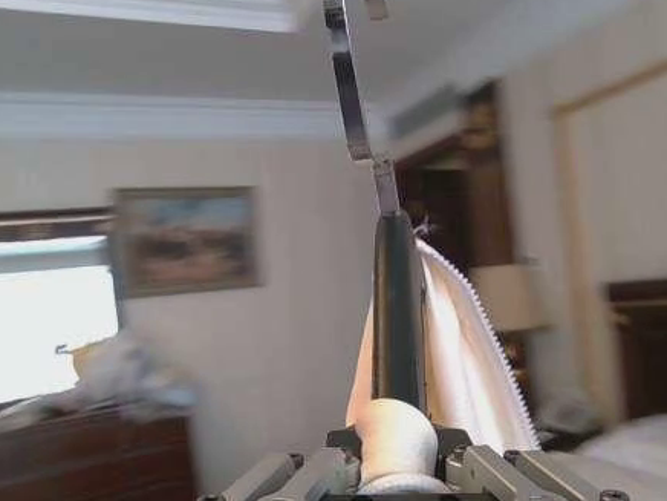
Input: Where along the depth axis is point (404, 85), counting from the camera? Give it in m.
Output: 3.792 m
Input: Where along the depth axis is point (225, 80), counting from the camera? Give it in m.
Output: 3.383 m
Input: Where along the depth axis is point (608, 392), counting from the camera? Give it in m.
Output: 2.530 m
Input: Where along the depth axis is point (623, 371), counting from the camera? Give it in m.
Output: 2.370 m
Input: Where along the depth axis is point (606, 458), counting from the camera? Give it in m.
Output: 1.956 m
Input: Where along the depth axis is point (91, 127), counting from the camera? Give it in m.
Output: 3.394 m
